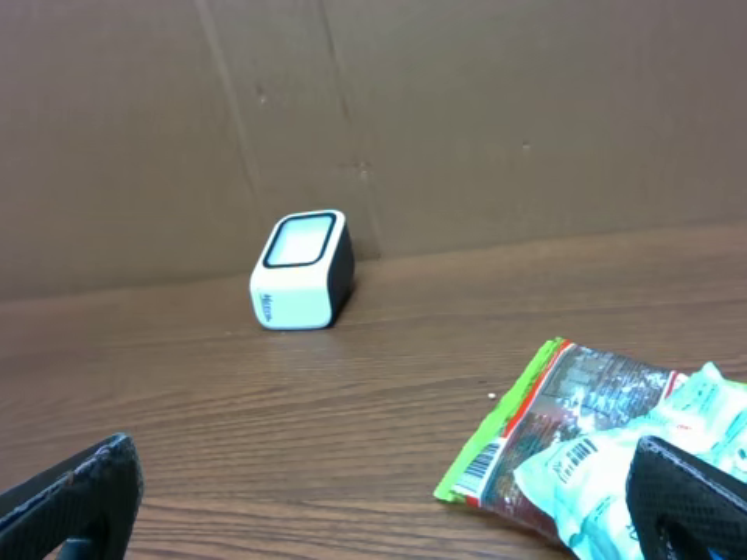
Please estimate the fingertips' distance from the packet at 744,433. 21.1 centimeters from the fingertips.
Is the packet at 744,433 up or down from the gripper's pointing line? Go down.
